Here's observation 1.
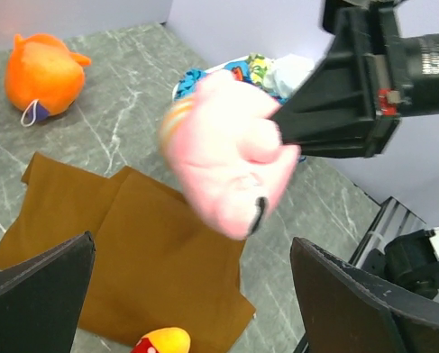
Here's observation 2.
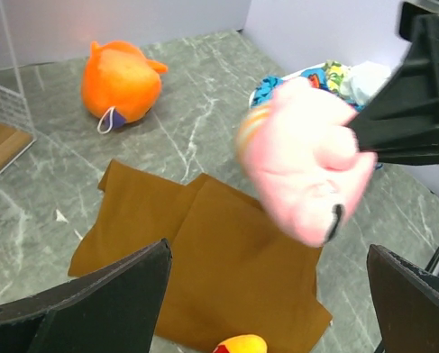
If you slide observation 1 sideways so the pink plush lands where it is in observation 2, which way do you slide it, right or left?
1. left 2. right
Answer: 2
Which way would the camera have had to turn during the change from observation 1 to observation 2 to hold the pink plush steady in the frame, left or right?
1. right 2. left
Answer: 1
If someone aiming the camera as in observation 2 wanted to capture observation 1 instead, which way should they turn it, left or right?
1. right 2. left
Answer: 1
